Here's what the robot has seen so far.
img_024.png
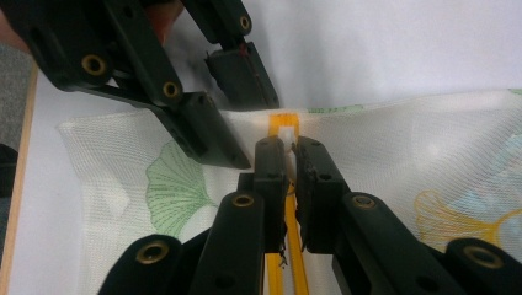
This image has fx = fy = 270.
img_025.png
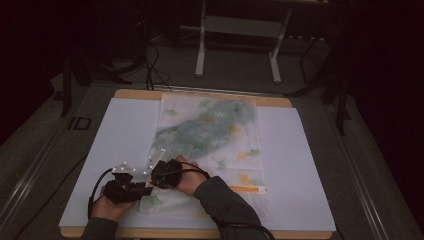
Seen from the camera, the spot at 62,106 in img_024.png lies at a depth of 14 cm.
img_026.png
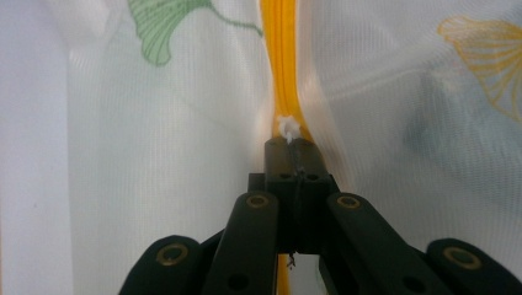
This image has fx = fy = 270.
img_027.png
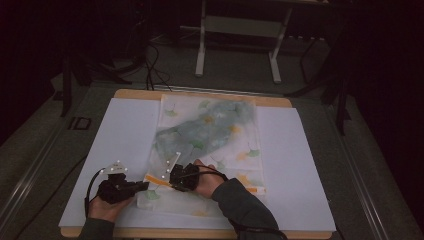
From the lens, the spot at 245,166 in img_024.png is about 10 cm away.
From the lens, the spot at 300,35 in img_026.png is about 10 cm away.
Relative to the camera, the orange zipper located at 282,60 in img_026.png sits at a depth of 10 cm.
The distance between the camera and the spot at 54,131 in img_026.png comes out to 12 cm.
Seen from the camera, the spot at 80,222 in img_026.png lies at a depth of 12 cm.
